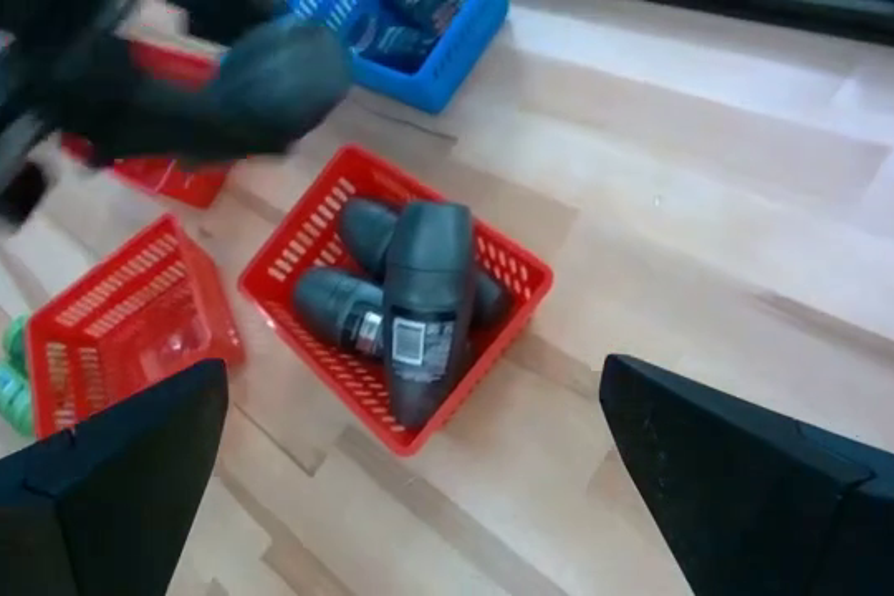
Q1. Is the separation between the blue basket at (419, 33) and the tool tip below 80 cm? (yes/no)
A1. yes

